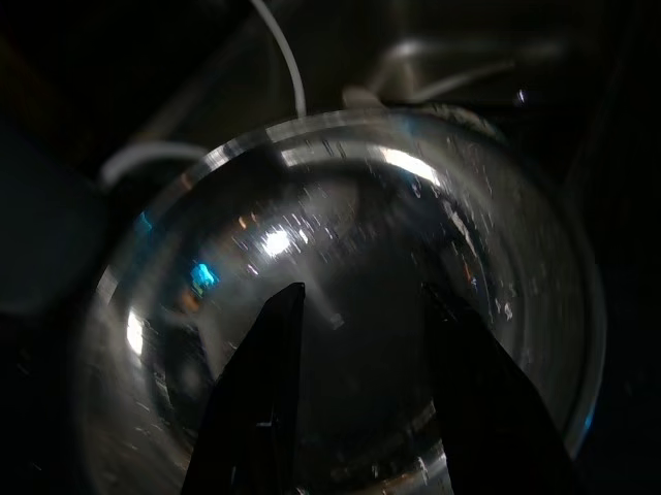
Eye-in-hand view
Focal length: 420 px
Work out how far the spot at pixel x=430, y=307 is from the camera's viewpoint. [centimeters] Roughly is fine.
9
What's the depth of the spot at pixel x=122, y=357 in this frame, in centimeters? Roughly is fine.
16
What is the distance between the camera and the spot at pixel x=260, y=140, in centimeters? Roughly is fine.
17
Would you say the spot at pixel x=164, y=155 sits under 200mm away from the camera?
No.
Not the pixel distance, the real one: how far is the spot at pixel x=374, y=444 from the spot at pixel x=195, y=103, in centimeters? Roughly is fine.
40
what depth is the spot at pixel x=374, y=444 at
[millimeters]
121
